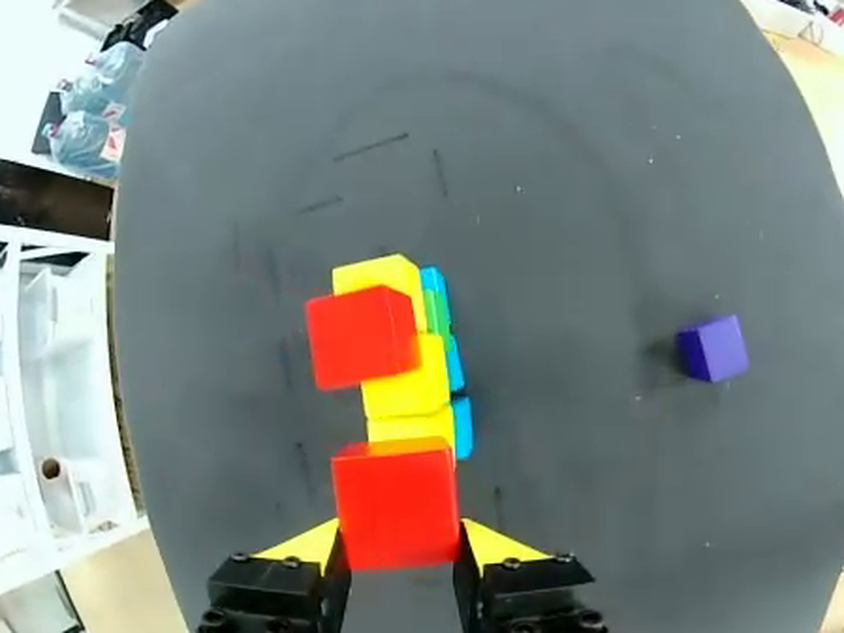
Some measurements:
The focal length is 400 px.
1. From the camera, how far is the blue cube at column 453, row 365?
roughly 220 mm
